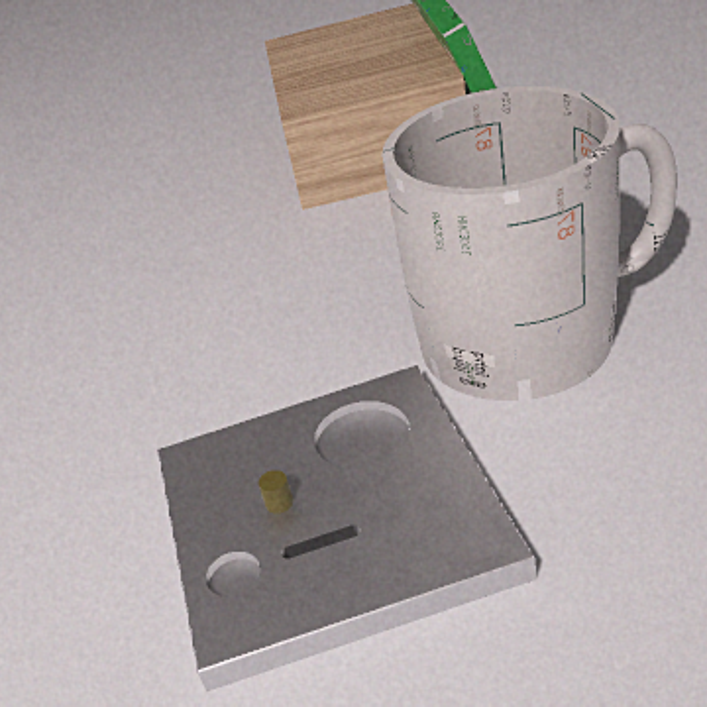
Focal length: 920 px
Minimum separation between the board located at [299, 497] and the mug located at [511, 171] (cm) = 0.7 cm
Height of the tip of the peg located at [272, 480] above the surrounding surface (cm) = 1.2 cm
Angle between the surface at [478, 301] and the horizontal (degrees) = 89 degrees
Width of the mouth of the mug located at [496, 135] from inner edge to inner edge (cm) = 7.8 cm
